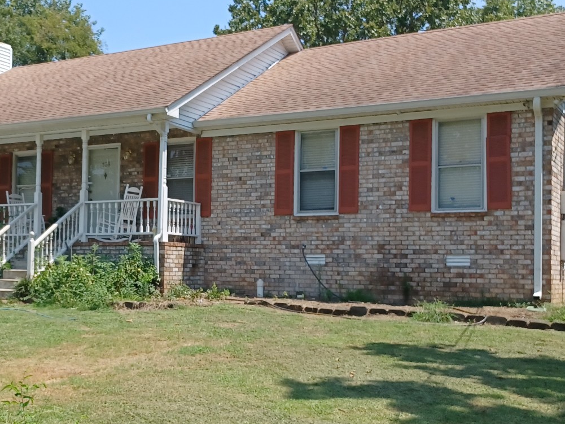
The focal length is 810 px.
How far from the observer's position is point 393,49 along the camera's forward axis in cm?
1763

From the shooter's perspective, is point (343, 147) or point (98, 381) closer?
point (98, 381)

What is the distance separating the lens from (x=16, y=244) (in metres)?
15.6

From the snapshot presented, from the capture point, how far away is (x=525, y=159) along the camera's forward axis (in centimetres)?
1340

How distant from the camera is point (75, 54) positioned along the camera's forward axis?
41.5 meters

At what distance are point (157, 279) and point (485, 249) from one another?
547 cm

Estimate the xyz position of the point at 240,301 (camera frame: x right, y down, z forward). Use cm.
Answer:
(-70, 148, 1341)

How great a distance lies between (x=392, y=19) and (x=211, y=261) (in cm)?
2001

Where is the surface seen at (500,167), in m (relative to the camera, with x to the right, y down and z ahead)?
(3.43, -0.70, 13.53)

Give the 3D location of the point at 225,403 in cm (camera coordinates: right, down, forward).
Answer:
(-42, 141, 594)

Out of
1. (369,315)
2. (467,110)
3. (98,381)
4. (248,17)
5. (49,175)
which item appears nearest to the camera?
(98,381)

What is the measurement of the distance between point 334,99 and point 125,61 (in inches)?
276

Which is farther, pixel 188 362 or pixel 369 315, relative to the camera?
pixel 369 315

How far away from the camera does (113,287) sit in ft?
43.9

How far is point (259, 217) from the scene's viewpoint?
15309 mm

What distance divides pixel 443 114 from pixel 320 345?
6.48m

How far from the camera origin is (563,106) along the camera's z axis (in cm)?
1435

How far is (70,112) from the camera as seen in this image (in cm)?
1569

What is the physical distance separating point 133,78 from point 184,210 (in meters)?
4.05

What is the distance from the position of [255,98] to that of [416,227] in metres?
4.33

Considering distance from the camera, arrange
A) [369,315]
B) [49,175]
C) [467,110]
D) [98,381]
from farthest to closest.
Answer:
[49,175] → [467,110] → [369,315] → [98,381]

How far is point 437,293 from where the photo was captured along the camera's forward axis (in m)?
13.8

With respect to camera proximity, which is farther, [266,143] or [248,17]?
[248,17]
